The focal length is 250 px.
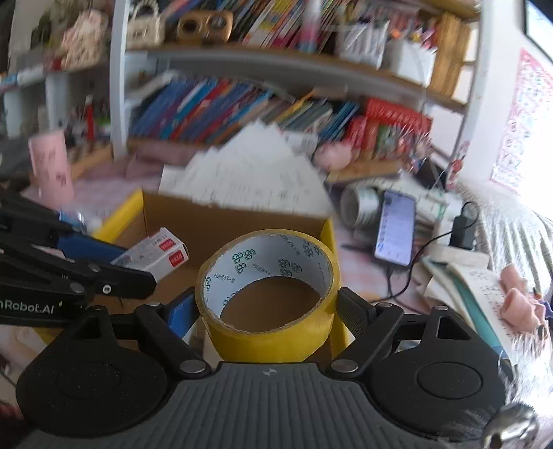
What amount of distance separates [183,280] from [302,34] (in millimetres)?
602

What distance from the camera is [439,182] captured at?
0.530 metres

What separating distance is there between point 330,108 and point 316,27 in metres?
0.229

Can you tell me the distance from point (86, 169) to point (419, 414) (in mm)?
765

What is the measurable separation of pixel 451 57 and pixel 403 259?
57.8cm

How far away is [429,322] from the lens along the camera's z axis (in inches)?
2.82

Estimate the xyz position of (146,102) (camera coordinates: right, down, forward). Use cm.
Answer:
(-36.7, -39.0, 65.8)

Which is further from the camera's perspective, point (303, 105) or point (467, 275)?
point (303, 105)

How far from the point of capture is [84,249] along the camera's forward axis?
14.4cm

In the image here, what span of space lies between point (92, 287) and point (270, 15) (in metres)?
0.698

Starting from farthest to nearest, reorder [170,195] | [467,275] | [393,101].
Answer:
[393,101]
[467,275]
[170,195]

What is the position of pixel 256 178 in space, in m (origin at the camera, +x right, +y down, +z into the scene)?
(-0.025, -0.118, 0.578)

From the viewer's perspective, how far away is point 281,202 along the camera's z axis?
541mm

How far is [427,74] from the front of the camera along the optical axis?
44.8 centimetres

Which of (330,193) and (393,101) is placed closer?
(330,193)

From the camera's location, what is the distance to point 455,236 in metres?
0.416

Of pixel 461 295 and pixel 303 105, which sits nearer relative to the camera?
pixel 461 295

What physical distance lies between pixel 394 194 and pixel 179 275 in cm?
42.6

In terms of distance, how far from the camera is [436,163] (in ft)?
1.777

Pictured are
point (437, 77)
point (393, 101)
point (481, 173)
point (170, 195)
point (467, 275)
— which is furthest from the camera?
point (481, 173)

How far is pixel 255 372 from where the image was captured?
0.054 m

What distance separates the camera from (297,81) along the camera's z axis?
0.691m

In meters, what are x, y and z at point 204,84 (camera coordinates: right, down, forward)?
(-0.171, -0.397, 0.611)
